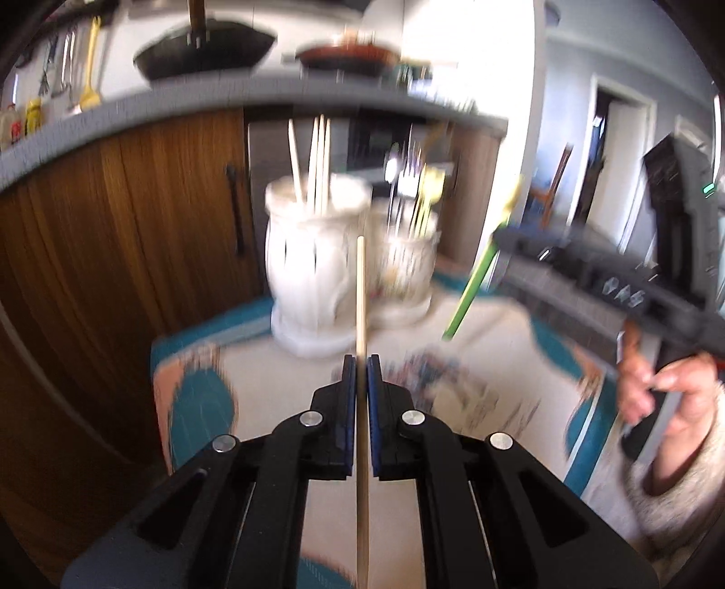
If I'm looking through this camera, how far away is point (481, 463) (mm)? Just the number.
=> 63
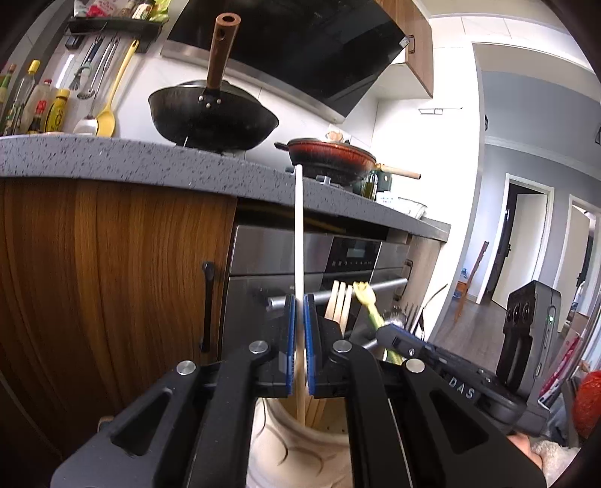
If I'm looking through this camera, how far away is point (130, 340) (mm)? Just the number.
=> 242
